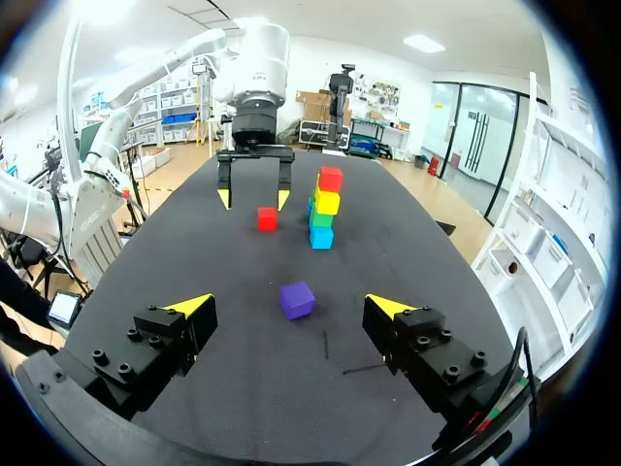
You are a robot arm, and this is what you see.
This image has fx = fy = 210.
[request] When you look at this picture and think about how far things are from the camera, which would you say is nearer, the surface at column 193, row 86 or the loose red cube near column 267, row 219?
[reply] the loose red cube near column 267, row 219
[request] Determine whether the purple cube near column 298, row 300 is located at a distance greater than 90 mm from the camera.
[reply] yes
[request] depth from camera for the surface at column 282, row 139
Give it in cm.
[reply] 423.6 cm
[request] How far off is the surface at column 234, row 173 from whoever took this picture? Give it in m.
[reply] 0.563 m
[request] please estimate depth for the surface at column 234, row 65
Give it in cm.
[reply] 27.6 cm
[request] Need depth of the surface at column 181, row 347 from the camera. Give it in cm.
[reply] 6.2 cm
